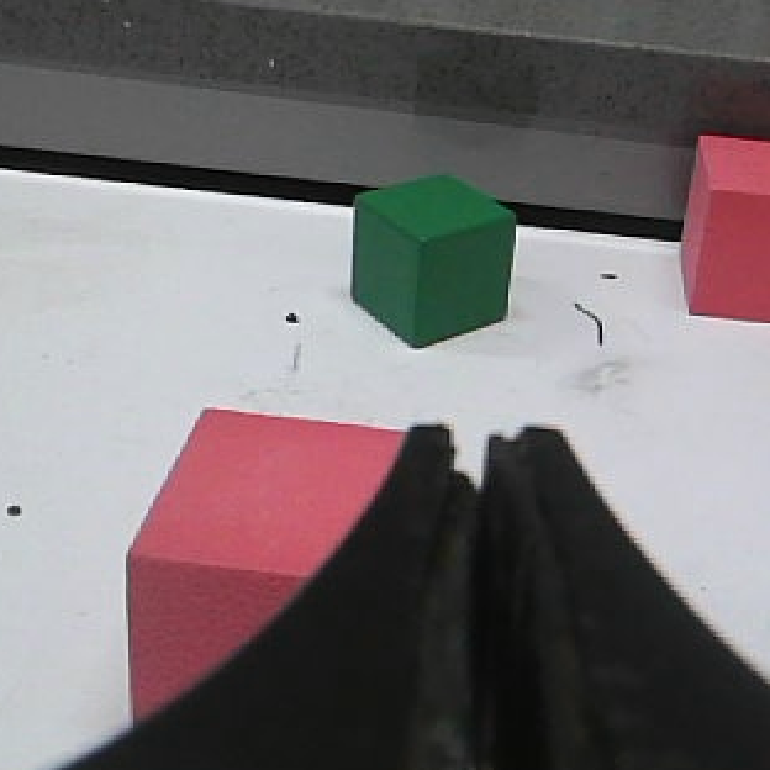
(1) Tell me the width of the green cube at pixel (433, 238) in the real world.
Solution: 0.064m
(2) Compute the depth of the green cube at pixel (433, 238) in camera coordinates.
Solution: About 0.460m.
